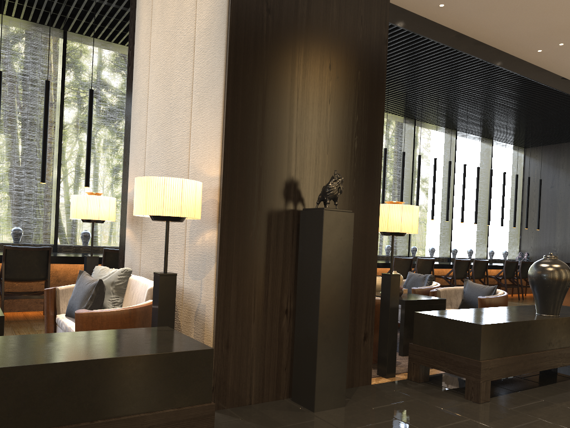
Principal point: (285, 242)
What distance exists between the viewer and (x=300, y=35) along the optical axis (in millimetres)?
3123

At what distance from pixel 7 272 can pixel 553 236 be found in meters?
12.8

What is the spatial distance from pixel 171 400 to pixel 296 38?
2.28 metres

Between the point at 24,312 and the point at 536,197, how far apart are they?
12.8 metres

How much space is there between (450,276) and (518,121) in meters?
4.14

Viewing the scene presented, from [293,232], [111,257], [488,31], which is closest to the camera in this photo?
[293,232]

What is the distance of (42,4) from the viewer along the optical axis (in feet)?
21.4

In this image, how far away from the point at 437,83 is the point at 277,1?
653 cm

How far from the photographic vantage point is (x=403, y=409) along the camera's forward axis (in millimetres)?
3045

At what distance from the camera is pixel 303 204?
3176 millimetres

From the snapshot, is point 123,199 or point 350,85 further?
point 123,199

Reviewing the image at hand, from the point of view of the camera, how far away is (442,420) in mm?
2878

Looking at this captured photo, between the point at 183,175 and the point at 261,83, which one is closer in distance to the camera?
the point at 261,83

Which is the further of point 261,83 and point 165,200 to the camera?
point 261,83

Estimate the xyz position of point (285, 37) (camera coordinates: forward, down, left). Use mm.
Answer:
(3061, -1276, -5)

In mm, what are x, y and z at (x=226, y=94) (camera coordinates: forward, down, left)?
(2850, -859, 336)

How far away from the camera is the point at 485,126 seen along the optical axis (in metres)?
11.7

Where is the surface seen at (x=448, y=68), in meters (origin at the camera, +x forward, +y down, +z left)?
(8.08, -2.86, -2.68)

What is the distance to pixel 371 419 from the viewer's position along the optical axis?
112 inches

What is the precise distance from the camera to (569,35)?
716 cm

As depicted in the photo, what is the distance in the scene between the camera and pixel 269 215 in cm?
303

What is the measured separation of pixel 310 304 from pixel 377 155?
1.24 meters

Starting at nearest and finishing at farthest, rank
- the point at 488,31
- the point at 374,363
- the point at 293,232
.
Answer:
the point at 293,232 < the point at 374,363 < the point at 488,31
